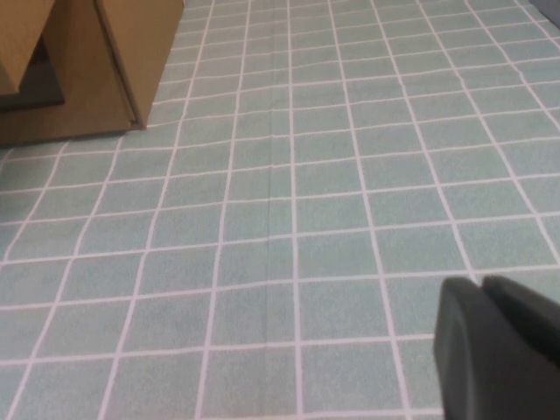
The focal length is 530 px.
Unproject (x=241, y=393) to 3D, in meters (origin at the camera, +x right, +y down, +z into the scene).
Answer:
(-0.015, 0.084, 0.252)

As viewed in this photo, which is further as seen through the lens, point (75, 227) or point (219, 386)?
point (75, 227)

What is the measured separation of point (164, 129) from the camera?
455 mm

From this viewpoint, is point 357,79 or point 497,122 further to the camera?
point 357,79

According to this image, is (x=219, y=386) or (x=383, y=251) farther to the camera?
(x=383, y=251)

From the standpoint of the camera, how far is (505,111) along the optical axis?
0.41 m

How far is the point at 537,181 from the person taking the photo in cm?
34.2

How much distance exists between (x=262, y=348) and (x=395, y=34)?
0.40m

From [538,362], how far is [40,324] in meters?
0.29

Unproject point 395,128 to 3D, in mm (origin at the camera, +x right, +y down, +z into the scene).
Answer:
(95, -68, 411)

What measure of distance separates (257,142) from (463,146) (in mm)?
154

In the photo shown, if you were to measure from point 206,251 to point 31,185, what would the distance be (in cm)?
17.5

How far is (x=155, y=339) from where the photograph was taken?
0.28 m

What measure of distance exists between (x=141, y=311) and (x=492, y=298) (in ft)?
0.77

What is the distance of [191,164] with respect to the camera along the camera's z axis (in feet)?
1.34

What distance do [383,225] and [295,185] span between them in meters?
0.07

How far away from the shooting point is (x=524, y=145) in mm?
373

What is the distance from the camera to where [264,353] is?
26.8cm

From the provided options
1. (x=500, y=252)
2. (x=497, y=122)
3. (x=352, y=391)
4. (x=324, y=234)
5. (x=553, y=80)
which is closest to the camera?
(x=352, y=391)

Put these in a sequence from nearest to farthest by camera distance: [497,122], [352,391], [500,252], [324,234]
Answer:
[352,391]
[500,252]
[324,234]
[497,122]

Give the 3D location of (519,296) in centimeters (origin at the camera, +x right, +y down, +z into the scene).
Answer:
(4.6, 1.5, 9.9)

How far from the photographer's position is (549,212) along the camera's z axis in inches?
12.55

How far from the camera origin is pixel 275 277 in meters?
0.31
